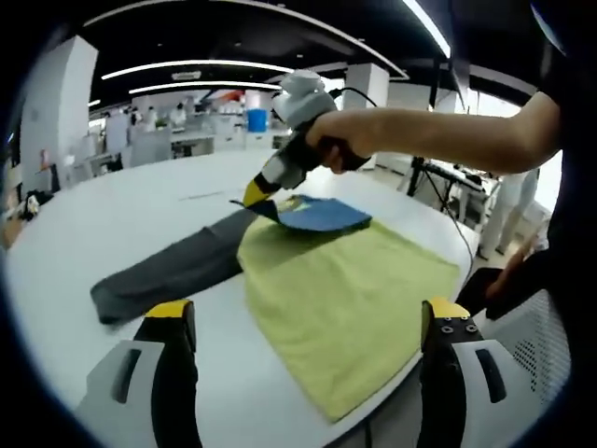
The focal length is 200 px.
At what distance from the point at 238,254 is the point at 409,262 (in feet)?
0.99

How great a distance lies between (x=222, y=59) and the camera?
3.55 m

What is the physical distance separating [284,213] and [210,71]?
6765mm

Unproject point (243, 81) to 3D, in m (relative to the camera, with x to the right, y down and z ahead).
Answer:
(-2.141, -4.720, 5.349)

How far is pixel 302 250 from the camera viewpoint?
13.02 inches

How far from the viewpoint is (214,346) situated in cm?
16.2

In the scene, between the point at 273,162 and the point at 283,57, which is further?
the point at 283,57

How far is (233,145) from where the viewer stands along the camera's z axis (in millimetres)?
2206

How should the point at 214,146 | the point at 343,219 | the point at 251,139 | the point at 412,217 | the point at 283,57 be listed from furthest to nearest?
1. the point at 283,57
2. the point at 251,139
3. the point at 214,146
4. the point at 412,217
5. the point at 343,219

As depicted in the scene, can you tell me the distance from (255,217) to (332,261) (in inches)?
7.50

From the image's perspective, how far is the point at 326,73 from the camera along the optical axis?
489.5 centimetres

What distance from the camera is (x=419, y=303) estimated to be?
0.24 meters

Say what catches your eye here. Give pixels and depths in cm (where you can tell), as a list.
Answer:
- dark grey sleeve (173,271): 23.8 cm
- garment (344,289): 26.3 cm
- bench (112,224)

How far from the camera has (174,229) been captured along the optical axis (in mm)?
334

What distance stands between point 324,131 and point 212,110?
6.54 metres

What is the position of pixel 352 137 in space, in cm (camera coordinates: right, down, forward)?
(4.9, -8.7, 19.5)

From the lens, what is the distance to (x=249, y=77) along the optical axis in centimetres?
531.6

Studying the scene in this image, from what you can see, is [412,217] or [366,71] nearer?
[412,217]
